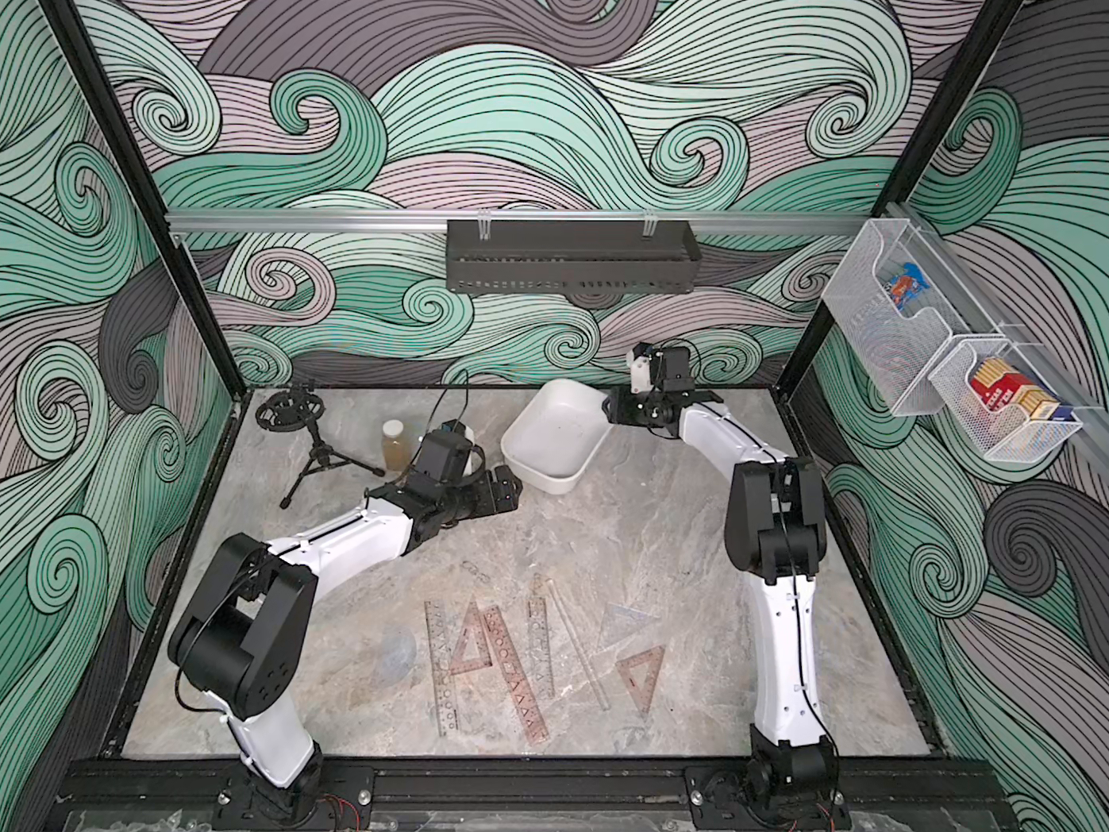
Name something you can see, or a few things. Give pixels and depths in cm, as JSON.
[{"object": "blue clear protractor", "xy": [398, 649], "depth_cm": 88.3}, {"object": "blue packet in bin", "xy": [911, 279], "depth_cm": 85.1}, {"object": "black base rail", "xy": [90, 784], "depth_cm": 76.3}, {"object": "red card boxes", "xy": [998, 383], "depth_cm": 67.8}]
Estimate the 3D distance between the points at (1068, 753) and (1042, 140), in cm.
73.6
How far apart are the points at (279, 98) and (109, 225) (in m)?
0.318
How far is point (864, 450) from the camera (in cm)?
103.2
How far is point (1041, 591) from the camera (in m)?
0.710
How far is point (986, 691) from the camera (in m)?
0.783
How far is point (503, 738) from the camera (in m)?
0.799
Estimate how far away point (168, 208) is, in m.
0.962
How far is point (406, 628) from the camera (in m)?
0.902
